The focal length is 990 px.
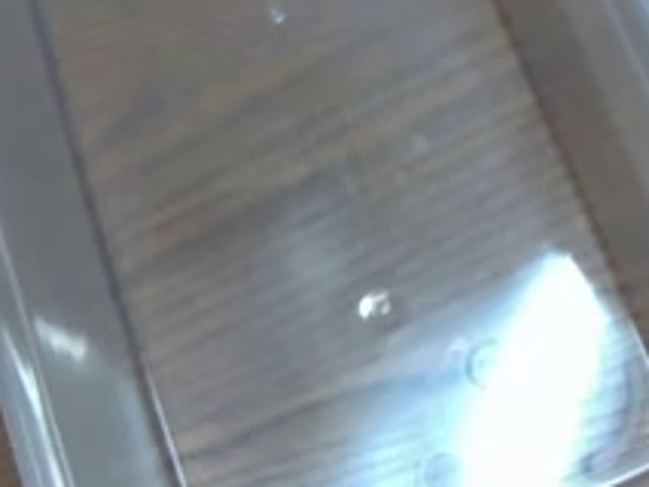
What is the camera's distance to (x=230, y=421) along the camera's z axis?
1.114 ft

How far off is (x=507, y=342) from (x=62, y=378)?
0.142 m

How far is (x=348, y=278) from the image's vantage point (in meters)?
0.350

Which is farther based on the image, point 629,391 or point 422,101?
point 422,101

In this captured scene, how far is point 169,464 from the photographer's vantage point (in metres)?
0.336

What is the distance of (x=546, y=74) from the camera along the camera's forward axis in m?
0.357

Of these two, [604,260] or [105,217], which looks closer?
[604,260]

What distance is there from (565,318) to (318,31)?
141mm

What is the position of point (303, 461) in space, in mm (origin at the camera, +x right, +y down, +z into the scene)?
(-5, 71, 334)

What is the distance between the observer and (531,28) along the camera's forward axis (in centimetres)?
36.3

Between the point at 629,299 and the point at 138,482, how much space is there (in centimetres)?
16.8

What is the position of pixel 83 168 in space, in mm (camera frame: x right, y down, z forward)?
(-81, -26, 370)

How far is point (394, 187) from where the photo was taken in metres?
0.358

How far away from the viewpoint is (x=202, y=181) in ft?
1.197

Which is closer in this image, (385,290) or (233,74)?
(385,290)

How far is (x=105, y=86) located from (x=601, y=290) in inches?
7.55

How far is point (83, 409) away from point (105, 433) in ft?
0.051

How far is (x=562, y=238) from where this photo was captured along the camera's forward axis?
1.133 ft

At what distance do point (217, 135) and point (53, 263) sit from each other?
85mm

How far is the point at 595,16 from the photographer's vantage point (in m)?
0.291

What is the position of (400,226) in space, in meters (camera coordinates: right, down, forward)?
(0.028, -0.006, 0.353)
